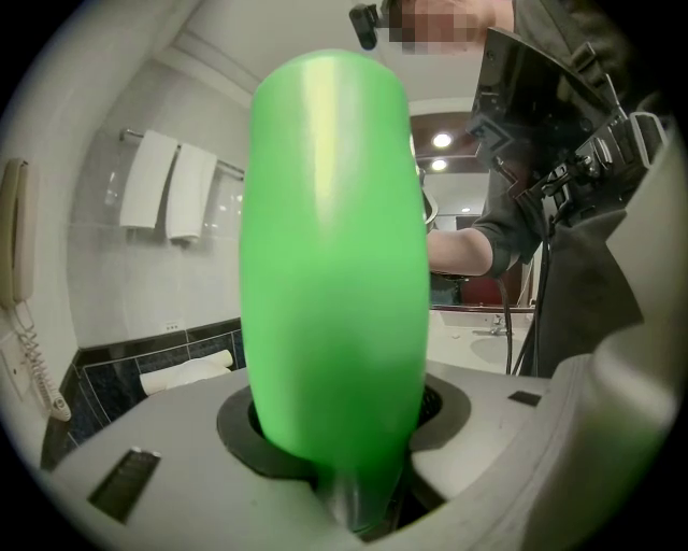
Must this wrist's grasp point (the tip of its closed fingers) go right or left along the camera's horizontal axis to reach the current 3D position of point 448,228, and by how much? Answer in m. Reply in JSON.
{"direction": "right", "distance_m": 1.603}

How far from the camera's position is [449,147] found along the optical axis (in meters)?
0.823

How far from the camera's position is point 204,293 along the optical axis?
598 mm

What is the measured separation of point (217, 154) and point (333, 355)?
3.298 feet

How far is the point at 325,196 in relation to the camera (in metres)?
0.047

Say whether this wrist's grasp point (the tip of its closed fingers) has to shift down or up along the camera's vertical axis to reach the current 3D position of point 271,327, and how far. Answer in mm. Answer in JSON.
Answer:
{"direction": "up", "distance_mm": 34}

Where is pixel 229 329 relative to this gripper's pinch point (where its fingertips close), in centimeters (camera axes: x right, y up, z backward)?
(-57.7, -25.2, -58.9)

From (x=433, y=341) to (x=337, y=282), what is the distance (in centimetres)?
92.5

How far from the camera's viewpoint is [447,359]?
0.572m

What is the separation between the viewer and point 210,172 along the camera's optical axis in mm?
508

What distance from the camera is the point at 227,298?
70.1 centimetres

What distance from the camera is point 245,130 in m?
0.681

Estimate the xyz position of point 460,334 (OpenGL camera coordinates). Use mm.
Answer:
(703, -380, -794)

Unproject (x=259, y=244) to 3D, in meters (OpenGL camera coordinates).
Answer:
(-0.028, 0.009, -0.052)

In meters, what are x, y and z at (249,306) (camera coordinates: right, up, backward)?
(-0.034, -0.013, -0.054)

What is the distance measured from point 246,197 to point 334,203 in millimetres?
39

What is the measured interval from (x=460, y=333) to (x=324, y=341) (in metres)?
1.106

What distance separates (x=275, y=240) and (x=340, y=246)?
0.82 inches

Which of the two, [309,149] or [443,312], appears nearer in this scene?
[309,149]

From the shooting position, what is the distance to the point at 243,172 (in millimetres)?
689

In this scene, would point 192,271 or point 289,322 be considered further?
point 192,271

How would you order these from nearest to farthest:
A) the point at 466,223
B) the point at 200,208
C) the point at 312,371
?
the point at 312,371
the point at 200,208
the point at 466,223

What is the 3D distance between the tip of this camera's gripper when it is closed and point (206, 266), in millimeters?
796

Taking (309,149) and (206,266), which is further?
(206,266)

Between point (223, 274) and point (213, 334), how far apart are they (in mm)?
290

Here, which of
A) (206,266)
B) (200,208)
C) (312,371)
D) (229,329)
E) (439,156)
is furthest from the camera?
(439,156)

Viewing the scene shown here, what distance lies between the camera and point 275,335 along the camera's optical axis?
0.049m
